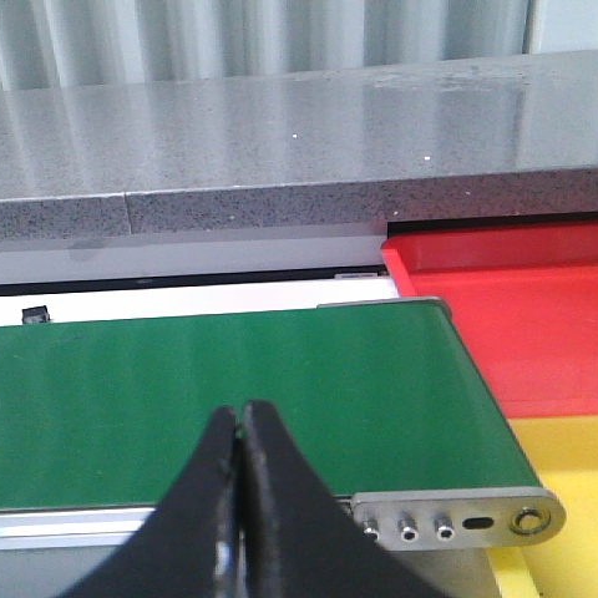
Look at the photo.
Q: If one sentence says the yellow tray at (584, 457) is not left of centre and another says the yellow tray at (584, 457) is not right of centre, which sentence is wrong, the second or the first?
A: the second
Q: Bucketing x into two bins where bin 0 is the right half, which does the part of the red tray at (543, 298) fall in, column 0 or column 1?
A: column 0
